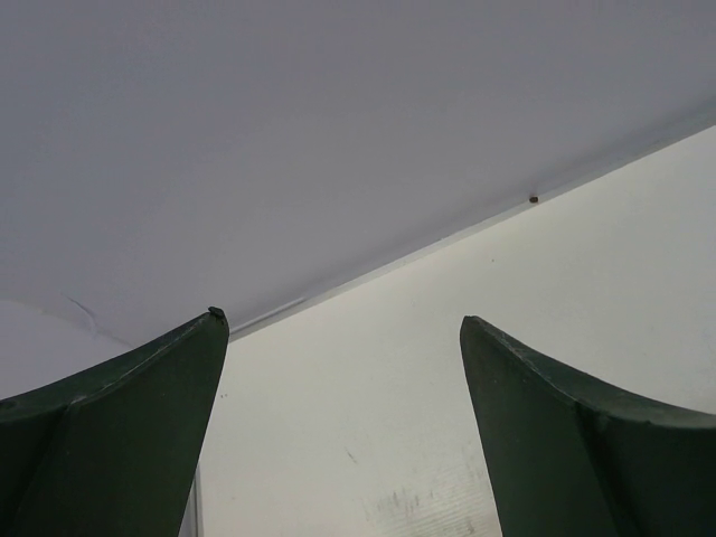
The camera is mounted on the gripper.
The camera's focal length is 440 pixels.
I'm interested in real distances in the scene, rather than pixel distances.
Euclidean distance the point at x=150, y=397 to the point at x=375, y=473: 0.39 m
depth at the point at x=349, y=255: 0.54 m
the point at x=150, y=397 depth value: 0.10 m
